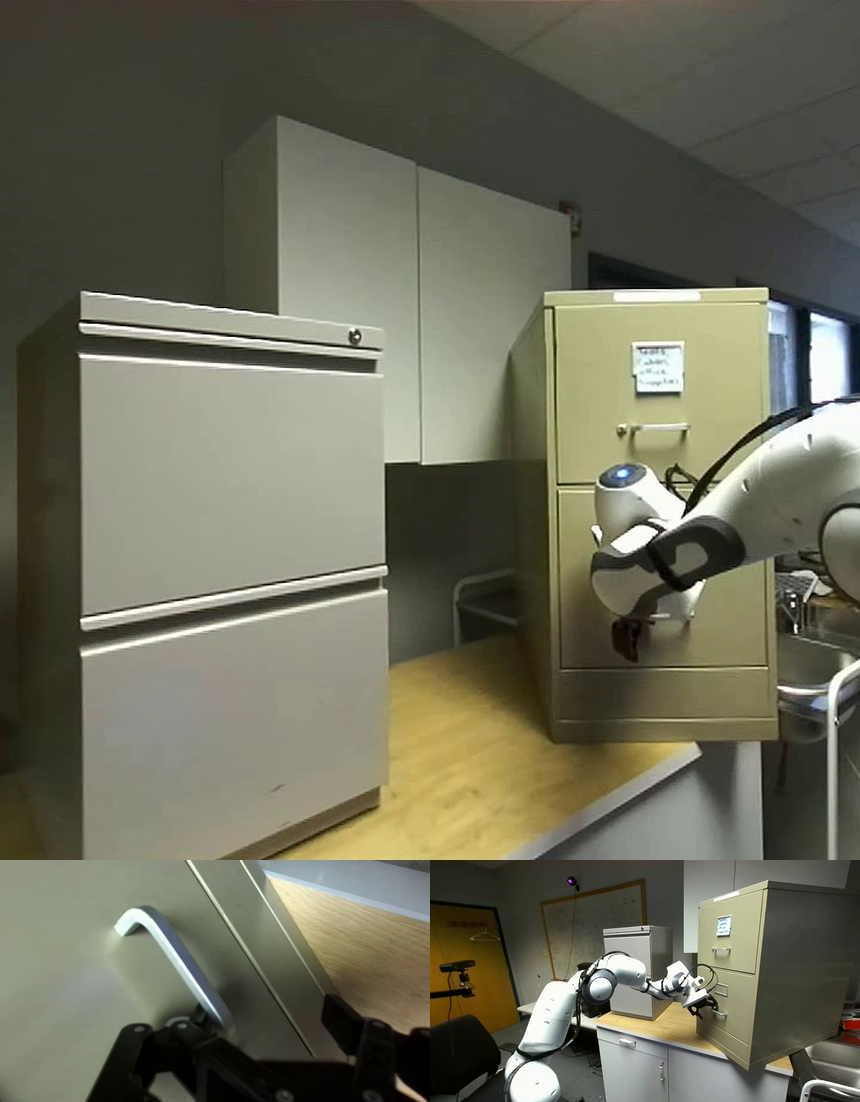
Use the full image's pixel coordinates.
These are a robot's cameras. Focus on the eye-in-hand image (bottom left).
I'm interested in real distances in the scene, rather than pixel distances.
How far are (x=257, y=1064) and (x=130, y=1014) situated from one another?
0.08m

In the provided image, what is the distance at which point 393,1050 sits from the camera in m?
0.09

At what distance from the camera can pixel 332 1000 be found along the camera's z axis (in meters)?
0.16

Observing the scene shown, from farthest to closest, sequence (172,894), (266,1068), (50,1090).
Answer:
(172,894) > (50,1090) > (266,1068)

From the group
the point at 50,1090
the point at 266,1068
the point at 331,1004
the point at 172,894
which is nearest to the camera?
the point at 266,1068

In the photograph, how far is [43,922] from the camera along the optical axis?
5.02 inches

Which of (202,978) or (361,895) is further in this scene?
(361,895)

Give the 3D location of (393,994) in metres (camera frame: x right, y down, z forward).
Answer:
(0.214, 0.015, 0.299)

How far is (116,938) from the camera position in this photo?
0.15 meters

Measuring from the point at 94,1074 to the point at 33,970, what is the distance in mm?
58

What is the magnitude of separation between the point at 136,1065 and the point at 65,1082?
4.5cm

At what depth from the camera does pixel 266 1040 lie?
0.689 ft

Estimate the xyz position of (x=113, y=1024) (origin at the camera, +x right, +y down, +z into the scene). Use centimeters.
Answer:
(-5.5, 2.3, 13.1)

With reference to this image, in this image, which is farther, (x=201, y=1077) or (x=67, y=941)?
(x=67, y=941)

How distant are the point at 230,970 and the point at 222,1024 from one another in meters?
0.08

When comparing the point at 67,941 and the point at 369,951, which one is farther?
the point at 369,951

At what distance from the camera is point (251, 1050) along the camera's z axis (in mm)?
194

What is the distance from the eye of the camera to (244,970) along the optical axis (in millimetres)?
225

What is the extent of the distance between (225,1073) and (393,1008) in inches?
12.26

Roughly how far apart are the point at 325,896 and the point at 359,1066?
26.4 cm

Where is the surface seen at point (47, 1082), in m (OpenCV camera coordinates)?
(-0.073, 0.043, 0.107)

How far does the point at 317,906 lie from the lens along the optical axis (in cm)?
30.7

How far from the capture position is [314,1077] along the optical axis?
0.284 feet
